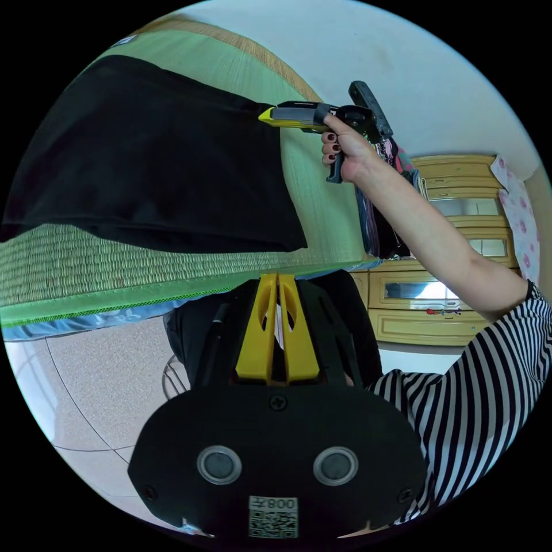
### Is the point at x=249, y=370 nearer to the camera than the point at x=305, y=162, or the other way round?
the point at x=249, y=370

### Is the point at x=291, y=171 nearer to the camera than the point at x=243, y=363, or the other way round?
the point at x=243, y=363

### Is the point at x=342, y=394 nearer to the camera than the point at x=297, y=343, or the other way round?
the point at x=342, y=394

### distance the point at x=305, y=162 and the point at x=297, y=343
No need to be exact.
50 centimetres

